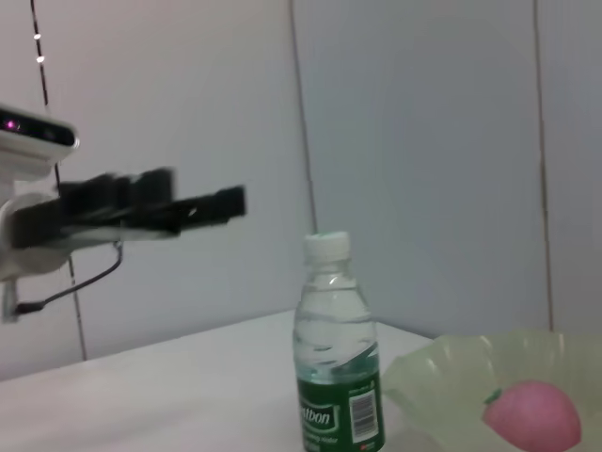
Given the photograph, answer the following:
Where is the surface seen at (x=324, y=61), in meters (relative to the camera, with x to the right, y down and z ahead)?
(0.025, -0.233, 0.804)

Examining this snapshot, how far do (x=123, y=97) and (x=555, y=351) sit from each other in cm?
59.7

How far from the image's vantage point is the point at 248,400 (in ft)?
1.854

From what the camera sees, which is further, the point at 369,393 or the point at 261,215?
the point at 261,215

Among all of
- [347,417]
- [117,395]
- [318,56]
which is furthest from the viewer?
[318,56]

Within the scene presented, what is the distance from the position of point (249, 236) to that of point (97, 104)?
0.903 feet

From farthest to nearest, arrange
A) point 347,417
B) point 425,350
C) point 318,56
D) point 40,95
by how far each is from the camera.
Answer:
point 318,56 > point 40,95 > point 425,350 > point 347,417

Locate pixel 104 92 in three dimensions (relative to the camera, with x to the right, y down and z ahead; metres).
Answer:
(-0.264, -0.175, 0.749)

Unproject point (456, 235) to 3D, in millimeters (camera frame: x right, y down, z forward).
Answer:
(168, 10, 641)

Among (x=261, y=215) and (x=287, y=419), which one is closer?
(x=287, y=419)

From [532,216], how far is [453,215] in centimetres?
10.1

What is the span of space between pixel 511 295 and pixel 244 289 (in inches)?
16.00

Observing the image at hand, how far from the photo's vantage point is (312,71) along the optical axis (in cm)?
83.1

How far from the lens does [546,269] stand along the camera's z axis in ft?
1.805

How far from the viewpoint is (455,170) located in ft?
2.068

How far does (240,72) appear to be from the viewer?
2.711ft

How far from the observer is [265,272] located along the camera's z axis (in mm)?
868

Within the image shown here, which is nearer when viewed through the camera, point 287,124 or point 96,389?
point 96,389

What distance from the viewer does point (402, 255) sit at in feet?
2.373

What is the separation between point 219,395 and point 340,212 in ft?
1.096

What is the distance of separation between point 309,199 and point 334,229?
0.238 ft

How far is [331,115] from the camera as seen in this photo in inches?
31.82

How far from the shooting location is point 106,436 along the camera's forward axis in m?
0.522
